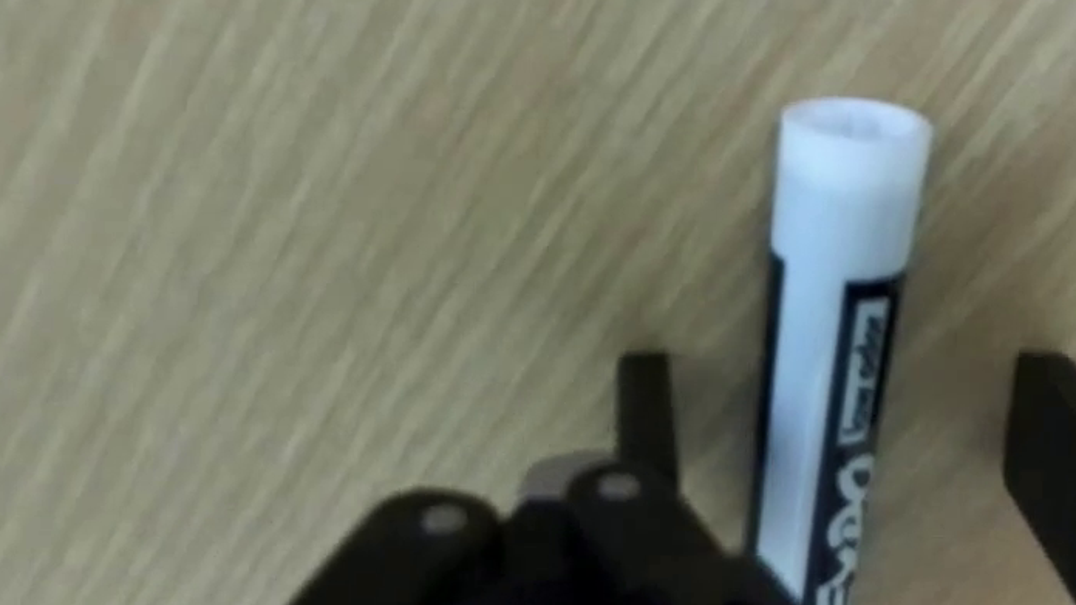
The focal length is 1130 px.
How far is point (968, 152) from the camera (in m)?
0.151
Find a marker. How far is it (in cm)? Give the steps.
Location: (852, 138)
Edges: (766, 356), (886, 375)
Size in pixels = sqrt((886 - 766)^2 + (375 - 356)^2) = 121 px
Actual size: about 1.6 cm
Distance = focal length * actual size / size in pixels = 1130 * 1.6 / 121 = 14.9 cm
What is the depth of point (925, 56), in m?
0.146
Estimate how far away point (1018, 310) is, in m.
0.162
